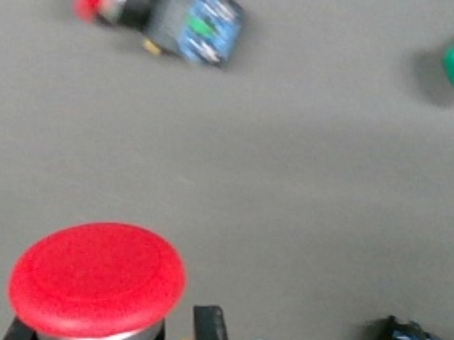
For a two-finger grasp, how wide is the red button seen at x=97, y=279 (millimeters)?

41 mm

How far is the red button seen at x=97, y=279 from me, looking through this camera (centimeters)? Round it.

14 cm

